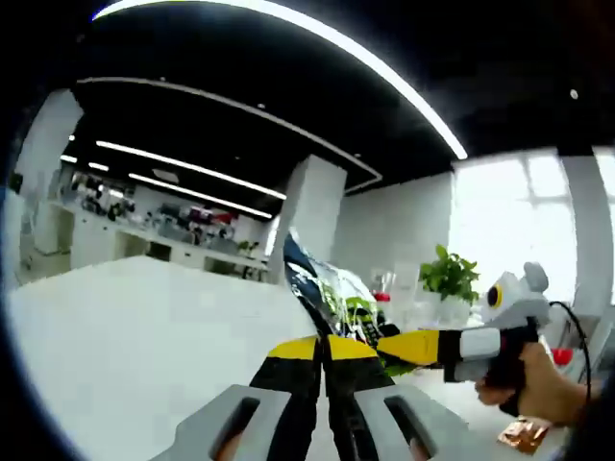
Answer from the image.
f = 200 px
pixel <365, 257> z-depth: 340 cm
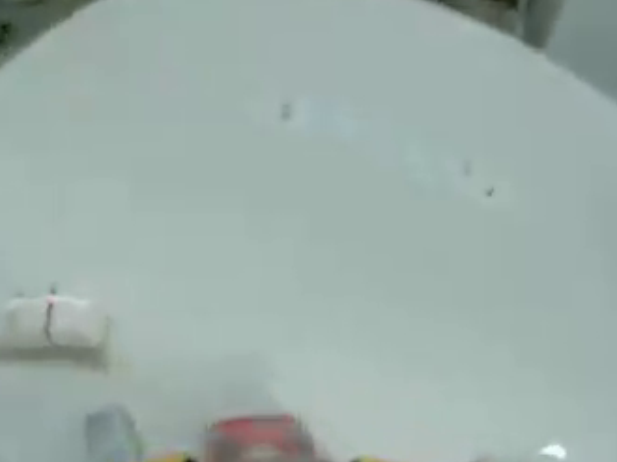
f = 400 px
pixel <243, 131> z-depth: 38 cm
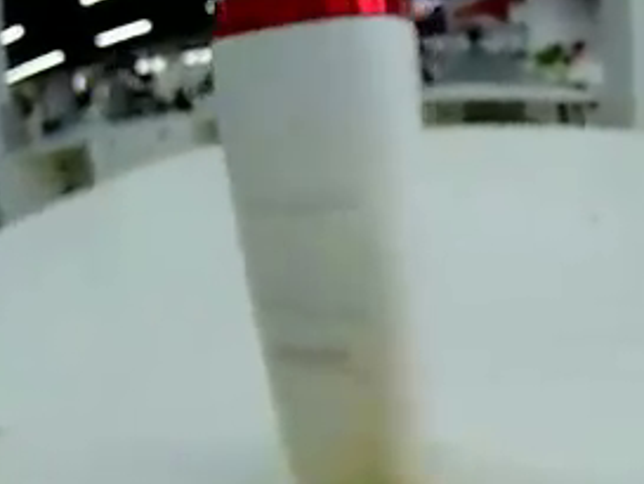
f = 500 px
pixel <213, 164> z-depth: 78 cm
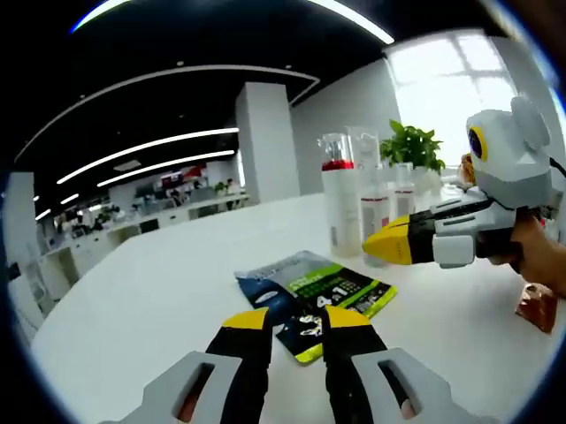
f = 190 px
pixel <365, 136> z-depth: 26 cm
